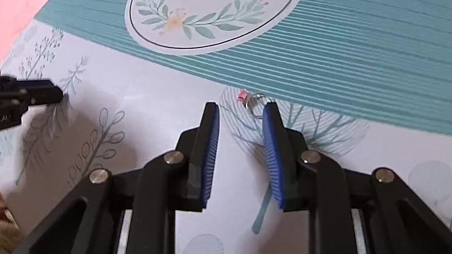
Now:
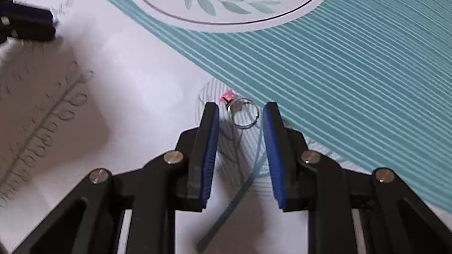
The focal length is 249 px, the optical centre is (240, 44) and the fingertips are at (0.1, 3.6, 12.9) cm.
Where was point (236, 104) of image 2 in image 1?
[251, 100]
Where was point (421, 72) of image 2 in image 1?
[403, 29]
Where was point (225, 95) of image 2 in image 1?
[241, 95]
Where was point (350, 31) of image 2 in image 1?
[330, 17]
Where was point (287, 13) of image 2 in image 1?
[273, 18]
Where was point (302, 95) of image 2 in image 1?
[303, 78]
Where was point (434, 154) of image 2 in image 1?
[438, 93]
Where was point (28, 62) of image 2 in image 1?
[60, 120]
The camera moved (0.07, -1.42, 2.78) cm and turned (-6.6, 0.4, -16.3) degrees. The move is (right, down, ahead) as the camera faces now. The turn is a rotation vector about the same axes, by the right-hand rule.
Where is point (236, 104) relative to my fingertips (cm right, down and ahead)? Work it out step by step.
Match in image 1: (251, 100)
Lens distortion: small
With the camera's turn undone = (251, 100) rotated by (6.6, -0.4, 16.3) degrees = (237, 71)
Shift in y = 71 - 104 = -33 px
Pixels from centre = 71 - 44 = 27 px
Depth = (focal length × move down - pixels from centre × move ahead) / shift = (249 × (-1.42) - 27 × 2.78) / (-33) = (-353.58 - 75.06) / (-33) = -428.64 / (-33) = 13.0 cm
Right of the camera = (x - centre x) × depth / focal length = (236 - 240) × 13.0 / 249 = -0.2 cm
Down from the camera = (y - centre y) × depth / focal length = (104 - 44) × 13.0 / 249 = 3.1 cm
From the fingertips = (right, down, depth) - fingertips = (-0.2, 3.1, 13.0) - (0.1, 3.6, 12.9) = (-0.3, -0.5, 0.1) cm
Would closing now pinch that exact spot? yes
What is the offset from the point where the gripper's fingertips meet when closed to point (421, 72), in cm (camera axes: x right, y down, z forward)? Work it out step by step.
Match in image 1: (403, 29)
Lens distortion: large, but it has little effect on this depth
With the camera's turn undone = (403, 29) rotated by (6.6, -0.4, 16.3) degrees = (403, 47)
Shift in y = 47 - 72 = -25 px
Pixels from centre = 47 - 44 = 3 px
Depth = (focal length × move down - pixels from centre × move ahead) / shift = (249 × (-1.42) - 3 × 2.78) / (-25) = (-353.58 - 8.34) / (-25) = -361.92 / (-25) = 14.5 cm
Right of the camera ≈ 13.2 cm
Down from the camera ≈ 2.0 cm
From the fingertips = (right, down, depth) - fingertips = (13.2, 2.0, 14.5) - (0.1, 3.6, 12.9) = (13.1, -1.6, 1.6) cm
Would closing now pinch that exact spot? no
